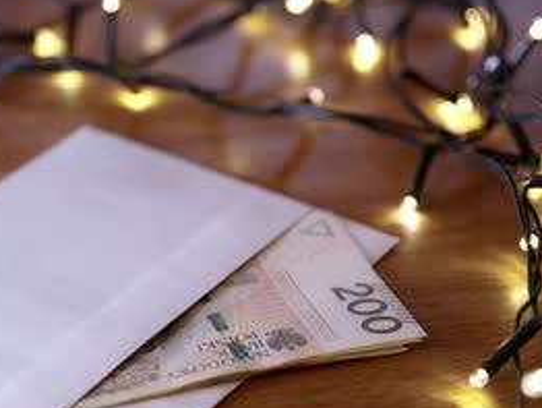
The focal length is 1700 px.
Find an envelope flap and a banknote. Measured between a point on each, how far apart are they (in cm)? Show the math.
Envelope flap: pixel (106, 340), depth ≈ 57.0 cm
Banknote: pixel (272, 319), depth ≈ 58.4 cm
Gap in the image plane ≈ 5.5 cm
Depth gap = 58.4 − 57.0 = 1.4 cm
Straight-line distance = √(gap in the image plane² + depth gap²) = √(5.5² + 1.4²) = 5.7 cm
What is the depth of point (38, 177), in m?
0.647
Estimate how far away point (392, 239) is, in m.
0.628
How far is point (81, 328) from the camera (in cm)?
57.5
